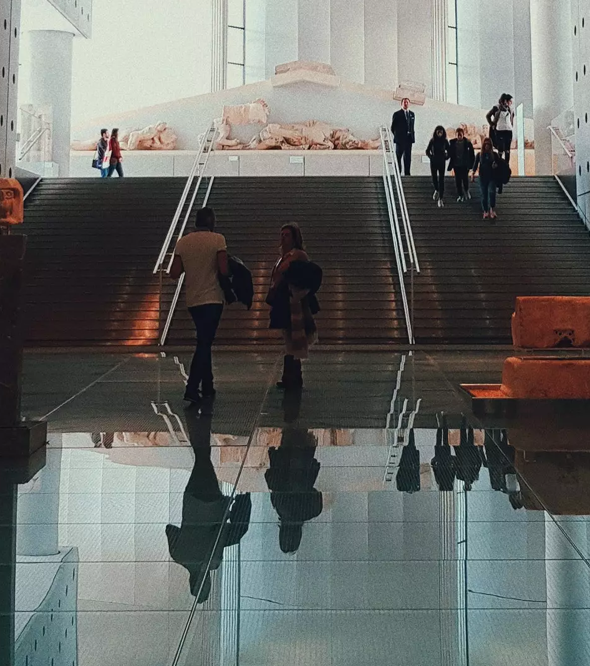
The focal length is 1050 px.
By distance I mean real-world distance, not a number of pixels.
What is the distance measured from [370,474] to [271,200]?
13.9 m

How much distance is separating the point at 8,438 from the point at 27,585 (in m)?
2.66

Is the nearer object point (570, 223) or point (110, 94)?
point (570, 223)

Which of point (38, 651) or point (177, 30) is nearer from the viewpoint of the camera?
point (38, 651)

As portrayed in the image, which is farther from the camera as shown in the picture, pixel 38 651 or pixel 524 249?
pixel 524 249

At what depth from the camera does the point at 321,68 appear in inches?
1269

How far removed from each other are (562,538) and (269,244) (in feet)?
43.2

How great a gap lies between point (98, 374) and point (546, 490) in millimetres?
6700

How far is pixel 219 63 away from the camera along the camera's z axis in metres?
37.9

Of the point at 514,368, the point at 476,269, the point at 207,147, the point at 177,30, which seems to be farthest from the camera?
the point at 177,30

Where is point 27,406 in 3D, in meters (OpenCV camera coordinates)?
(-2.20, 0.59, 8.91)

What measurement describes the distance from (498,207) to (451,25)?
67.1 ft

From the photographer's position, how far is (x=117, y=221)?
19.0 meters

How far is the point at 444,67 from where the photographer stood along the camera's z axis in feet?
124

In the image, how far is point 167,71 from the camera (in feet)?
126

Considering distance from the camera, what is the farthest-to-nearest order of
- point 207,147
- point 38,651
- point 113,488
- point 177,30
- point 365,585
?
1. point 177,30
2. point 207,147
3. point 113,488
4. point 365,585
5. point 38,651

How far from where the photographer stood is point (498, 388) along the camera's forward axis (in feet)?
30.5

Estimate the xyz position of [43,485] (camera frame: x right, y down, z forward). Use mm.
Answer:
(-1353, 815, 5868)

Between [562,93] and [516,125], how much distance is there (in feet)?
24.5

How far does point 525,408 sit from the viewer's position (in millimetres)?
8006

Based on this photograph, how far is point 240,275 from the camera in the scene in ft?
30.1

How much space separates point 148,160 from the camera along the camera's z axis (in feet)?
96.5

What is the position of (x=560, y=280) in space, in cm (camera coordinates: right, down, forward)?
(423, -83, 1647)
